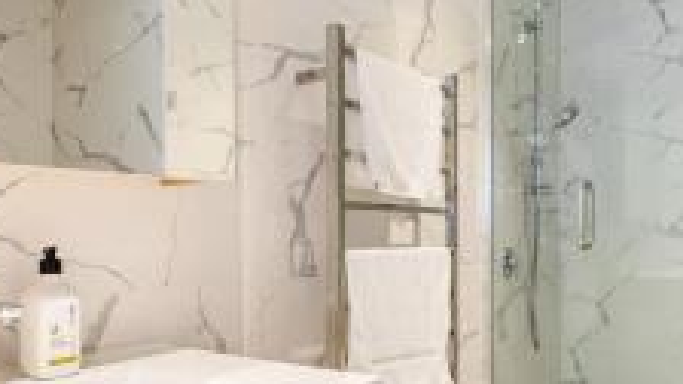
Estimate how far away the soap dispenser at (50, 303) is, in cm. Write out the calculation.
Edge pixels: (51, 245), (50, 378)
Actual span: about 19.4 cm
Span in the image = sqrt((51 - 50)^2 + (378 - 245)^2) = 133 px
Focal length: about 680 px
Distance from the camera = focal length * actual span / span in the image = 680 * 19.4 / 133 = 99.2 cm
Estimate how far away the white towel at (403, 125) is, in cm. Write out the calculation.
Edge pixels: (398, 61), (400, 197)
Actual span: about 32.4 cm
Span in the image = sqrt((400 - 398)^2 + (197 - 61)^2) = 136 px
Distance from the camera = focal length * actual span / span in the image = 680 * 32.4 / 136 = 162.0 cm
